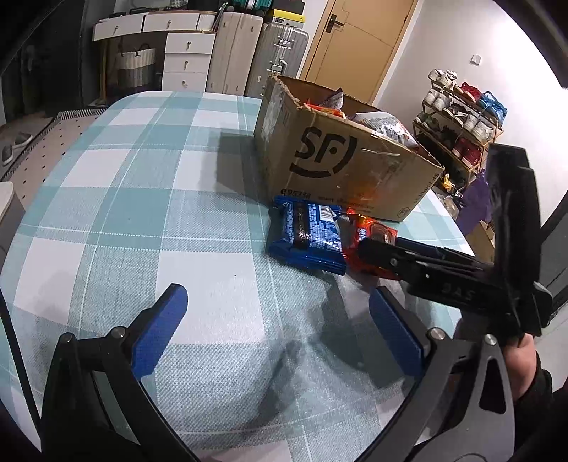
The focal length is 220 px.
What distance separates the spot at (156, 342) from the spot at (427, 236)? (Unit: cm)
35
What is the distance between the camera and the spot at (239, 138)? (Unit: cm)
30
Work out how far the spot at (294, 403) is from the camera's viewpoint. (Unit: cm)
11
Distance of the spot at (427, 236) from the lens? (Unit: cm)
28
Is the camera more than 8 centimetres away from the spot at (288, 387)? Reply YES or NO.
YES.
